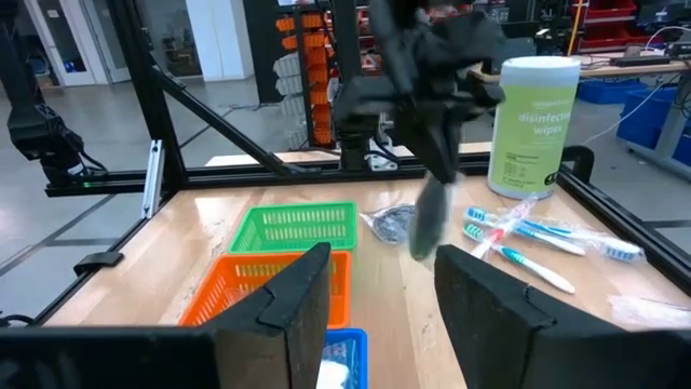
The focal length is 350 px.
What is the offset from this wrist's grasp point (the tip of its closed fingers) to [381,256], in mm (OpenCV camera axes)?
(35, 59, 357)

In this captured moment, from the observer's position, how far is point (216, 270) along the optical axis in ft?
1.235

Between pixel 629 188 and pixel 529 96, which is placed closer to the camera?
pixel 529 96

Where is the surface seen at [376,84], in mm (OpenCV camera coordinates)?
(24, -94, 288)

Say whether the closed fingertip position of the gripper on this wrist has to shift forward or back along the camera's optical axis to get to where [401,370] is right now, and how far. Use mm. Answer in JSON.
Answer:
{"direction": "forward", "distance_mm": 206}

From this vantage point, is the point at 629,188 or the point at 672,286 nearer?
the point at 672,286

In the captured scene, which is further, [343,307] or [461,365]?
[343,307]

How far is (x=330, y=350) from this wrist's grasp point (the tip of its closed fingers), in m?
0.194

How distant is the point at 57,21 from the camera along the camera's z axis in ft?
16.062

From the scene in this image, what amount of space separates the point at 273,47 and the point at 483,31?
4.222 m

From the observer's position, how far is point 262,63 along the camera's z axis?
417.0cm

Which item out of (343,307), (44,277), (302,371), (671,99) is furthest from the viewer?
(671,99)

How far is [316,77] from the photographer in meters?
2.561

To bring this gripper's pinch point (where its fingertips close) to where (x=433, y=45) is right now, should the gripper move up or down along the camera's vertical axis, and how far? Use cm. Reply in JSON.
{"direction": "up", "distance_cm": 14.8}

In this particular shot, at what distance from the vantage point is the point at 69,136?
2.266ft

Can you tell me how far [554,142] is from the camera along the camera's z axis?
1.706 ft

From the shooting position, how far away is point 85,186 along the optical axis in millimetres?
719

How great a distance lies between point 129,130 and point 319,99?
239.9cm

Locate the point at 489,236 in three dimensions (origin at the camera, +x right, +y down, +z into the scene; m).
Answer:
(0.195, 0.052, 0.478)

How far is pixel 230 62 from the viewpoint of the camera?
201.40 inches

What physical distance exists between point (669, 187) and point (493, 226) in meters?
2.530

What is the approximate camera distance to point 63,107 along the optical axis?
4.950 m

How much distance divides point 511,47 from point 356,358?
2144 mm

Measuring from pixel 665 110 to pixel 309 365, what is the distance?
3429 mm

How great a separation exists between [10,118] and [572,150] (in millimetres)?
1013

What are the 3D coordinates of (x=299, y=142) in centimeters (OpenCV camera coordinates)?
(-40.8, -48.0, 298.5)

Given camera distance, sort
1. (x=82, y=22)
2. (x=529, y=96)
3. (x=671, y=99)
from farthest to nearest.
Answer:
(x=82, y=22) > (x=671, y=99) > (x=529, y=96)
